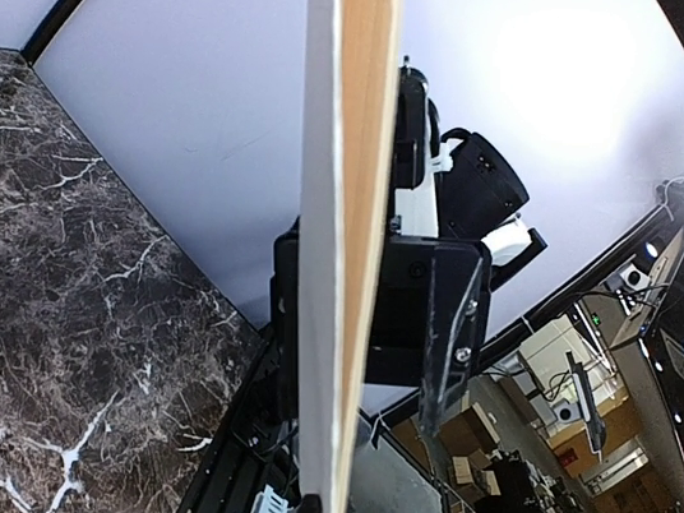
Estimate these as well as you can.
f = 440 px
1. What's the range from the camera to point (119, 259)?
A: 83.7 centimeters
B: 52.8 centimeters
B: 52.8 centimeters
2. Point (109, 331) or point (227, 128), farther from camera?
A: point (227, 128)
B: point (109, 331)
A: point (227, 128)
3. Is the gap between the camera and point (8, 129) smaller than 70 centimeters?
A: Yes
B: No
A: Yes
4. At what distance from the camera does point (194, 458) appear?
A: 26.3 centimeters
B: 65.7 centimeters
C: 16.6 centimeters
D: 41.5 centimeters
D: 41.5 centimeters
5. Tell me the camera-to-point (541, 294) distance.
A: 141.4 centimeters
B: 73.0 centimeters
B: 73.0 centimeters
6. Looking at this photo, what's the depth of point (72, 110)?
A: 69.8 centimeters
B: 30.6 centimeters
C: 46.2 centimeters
A: 69.8 centimeters
